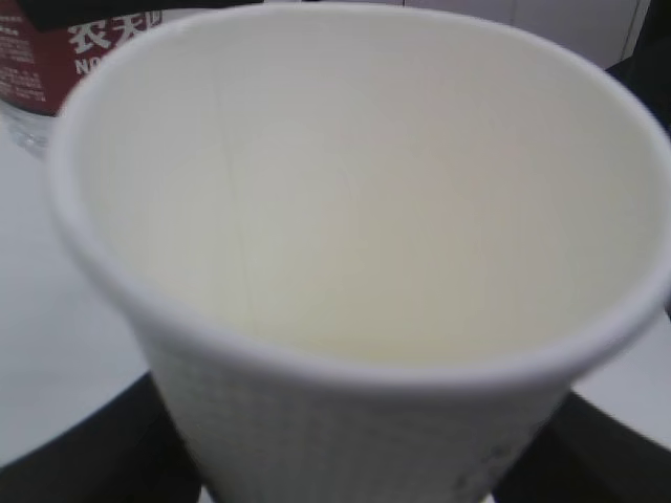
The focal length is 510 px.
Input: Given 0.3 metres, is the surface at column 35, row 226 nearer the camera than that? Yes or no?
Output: no
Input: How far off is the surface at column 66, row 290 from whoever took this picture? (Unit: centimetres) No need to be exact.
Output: 33 centimetres
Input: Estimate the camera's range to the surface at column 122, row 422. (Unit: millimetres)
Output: 76 millimetres
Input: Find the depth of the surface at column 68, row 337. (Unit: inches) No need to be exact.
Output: 12 inches
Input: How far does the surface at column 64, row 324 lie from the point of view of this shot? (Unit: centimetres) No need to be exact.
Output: 31 centimetres
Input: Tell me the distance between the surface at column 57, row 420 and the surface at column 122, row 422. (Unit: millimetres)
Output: 222 millimetres
